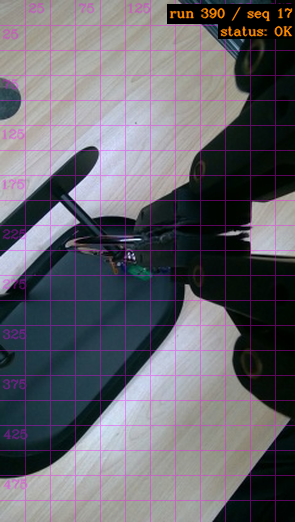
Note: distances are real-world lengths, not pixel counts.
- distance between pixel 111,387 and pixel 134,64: 386 millimeters.
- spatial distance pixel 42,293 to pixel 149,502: 266 millimeters.
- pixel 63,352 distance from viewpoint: 296 millimeters.
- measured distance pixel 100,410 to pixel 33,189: 261 millimeters.
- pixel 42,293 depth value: 295 millimeters.
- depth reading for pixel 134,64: 328 millimeters.
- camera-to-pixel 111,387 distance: 301 millimeters.
